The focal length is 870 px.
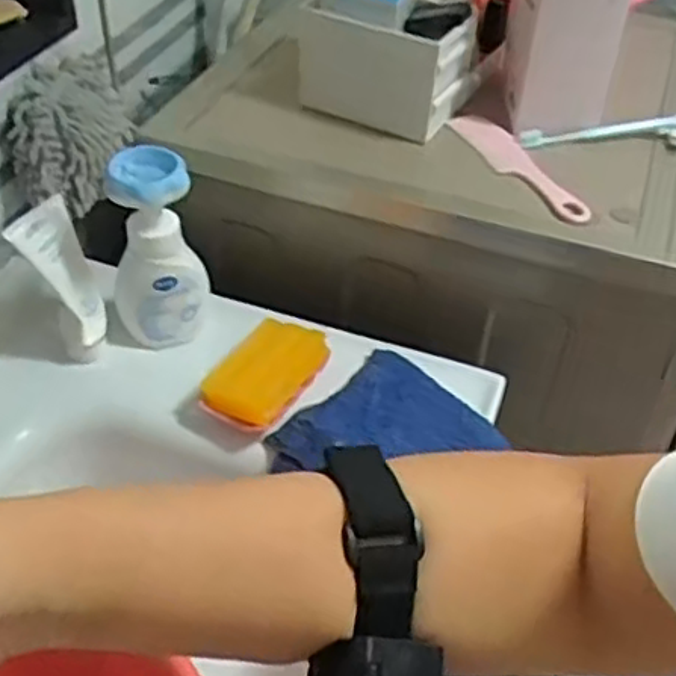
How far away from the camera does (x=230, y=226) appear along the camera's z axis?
0.920 meters

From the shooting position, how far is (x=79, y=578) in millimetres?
253

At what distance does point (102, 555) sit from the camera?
25.8 centimetres

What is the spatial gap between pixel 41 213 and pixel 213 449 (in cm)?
25.2

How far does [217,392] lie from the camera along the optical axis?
76.3 centimetres

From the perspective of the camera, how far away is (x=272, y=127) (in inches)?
35.33

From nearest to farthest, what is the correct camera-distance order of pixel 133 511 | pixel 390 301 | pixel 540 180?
pixel 133 511 < pixel 540 180 < pixel 390 301

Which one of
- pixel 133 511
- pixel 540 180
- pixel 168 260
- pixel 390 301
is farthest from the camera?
pixel 390 301

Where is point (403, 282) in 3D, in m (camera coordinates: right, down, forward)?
(0.069, -0.059, 0.919)

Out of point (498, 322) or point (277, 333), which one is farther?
point (498, 322)

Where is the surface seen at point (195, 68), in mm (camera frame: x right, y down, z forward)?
(-193, -366, 1186)

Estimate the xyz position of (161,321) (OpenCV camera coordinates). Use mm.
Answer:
(-166, -16, 818)

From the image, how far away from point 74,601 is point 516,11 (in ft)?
2.839

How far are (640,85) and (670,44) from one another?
0.248ft

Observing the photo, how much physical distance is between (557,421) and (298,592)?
0.740 m

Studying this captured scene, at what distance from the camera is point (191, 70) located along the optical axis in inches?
46.31

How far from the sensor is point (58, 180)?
0.826 metres

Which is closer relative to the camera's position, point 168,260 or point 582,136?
point 168,260

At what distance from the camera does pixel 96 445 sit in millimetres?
766

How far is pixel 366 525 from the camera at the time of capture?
29.3 cm

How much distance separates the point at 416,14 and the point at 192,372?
41.6 centimetres

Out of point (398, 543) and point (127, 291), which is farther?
point (127, 291)

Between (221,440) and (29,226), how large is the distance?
247 millimetres
